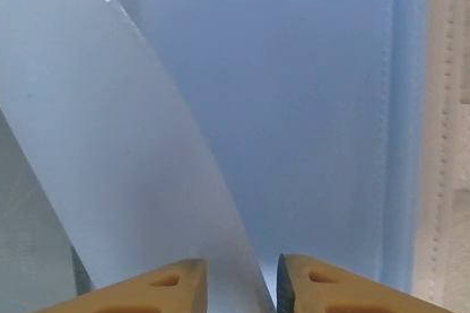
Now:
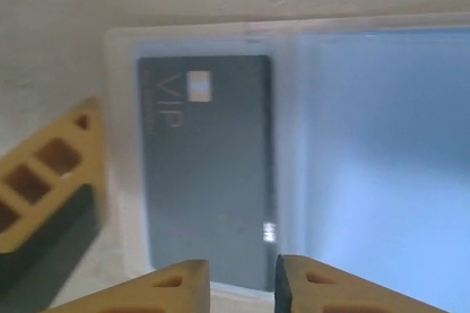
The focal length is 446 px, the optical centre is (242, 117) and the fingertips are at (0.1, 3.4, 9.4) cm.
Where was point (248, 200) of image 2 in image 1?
[34, 207]
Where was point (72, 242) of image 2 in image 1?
out of view
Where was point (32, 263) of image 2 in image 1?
out of view
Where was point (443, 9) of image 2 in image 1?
out of view
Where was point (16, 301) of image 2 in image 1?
out of view
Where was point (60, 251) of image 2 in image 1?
out of view
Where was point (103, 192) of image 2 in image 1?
out of view
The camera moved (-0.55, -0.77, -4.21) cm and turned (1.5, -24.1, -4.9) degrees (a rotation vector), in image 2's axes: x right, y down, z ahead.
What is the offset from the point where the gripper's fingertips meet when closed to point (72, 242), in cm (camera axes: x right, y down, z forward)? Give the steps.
Same point in image 1: out of view, so can't triangulate
Estimated depth: about 11.7 cm
Right of the camera = (x - centre x) * depth / focal length = (72 - 242) * 11.7 / 446 = -4.5 cm
Down from the camera = (y - centre y) * depth / focal length = (242 - 117) * 11.7 / 446 = 3.3 cm
From the fingertips = (right, down, depth) - fingertips = (-4.5, 3.3, 11.7) - (0.1, 3.4, 9.4) = (-4.6, -0.1, 2.3) cm
Between the fingers? no
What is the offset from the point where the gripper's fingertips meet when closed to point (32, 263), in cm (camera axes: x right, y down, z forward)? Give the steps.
Same point in image 1: out of view, so can't triangulate
Estimated depth: about 9.9 cm
Right of the camera = (x - centre x) * depth / focal length = (32 - 242) * 9.9 / 446 = -4.7 cm
Down from the camera = (y - centre y) * depth / focal length = (263 - 117) * 9.9 / 446 = 3.2 cm
From the fingertips = (right, down, depth) - fingertips = (-4.7, 3.2, 9.9) - (0.1, 3.4, 9.4) = (-4.8, -0.2, 0.5) cm
Between the fingers? maybe
